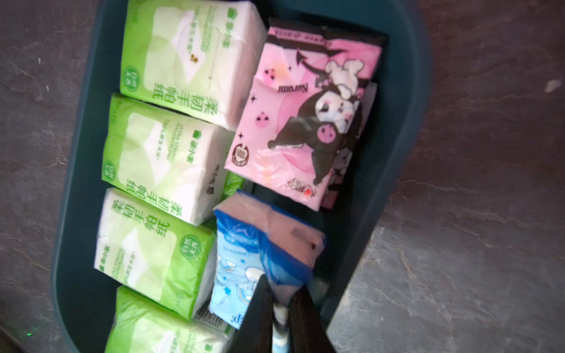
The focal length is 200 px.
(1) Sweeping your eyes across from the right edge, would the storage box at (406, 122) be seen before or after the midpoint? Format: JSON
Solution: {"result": "before"}
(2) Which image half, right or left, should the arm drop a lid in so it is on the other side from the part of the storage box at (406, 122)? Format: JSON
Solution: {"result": "left"}
